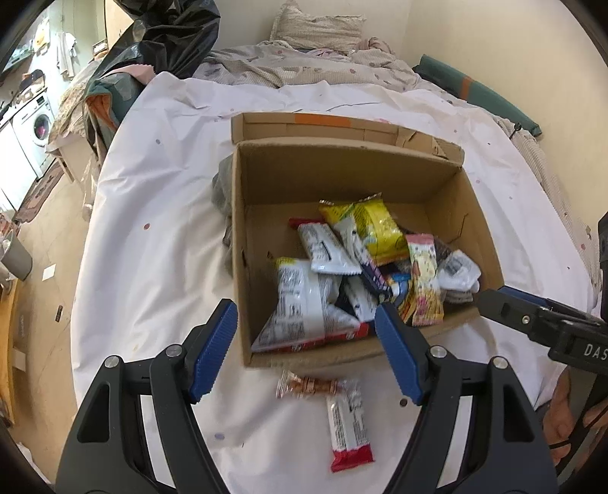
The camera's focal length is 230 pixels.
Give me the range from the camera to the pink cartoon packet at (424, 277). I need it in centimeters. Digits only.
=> 20.5
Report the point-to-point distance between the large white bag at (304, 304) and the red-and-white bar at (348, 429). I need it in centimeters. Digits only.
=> 13.5
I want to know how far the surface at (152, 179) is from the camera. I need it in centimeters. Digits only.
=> 30.1
